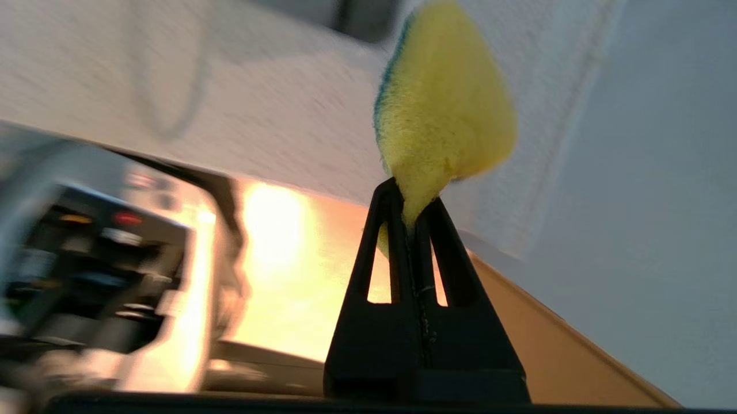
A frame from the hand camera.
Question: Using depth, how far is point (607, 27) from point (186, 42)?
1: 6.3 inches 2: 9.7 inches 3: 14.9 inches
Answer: 2

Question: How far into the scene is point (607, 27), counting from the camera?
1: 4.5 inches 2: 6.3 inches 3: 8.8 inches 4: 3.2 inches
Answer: 3

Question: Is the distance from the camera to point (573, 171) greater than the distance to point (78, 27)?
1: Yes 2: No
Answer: 1

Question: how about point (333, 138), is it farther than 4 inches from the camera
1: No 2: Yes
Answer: 2

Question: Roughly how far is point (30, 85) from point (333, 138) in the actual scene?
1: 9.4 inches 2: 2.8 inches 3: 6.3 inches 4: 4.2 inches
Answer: 3

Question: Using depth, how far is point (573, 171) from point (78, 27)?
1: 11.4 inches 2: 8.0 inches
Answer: 1

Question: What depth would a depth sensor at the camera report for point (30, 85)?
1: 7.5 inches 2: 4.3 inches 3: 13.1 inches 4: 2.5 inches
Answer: 1

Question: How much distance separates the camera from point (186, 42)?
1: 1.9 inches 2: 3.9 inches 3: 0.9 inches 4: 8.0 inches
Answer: 4

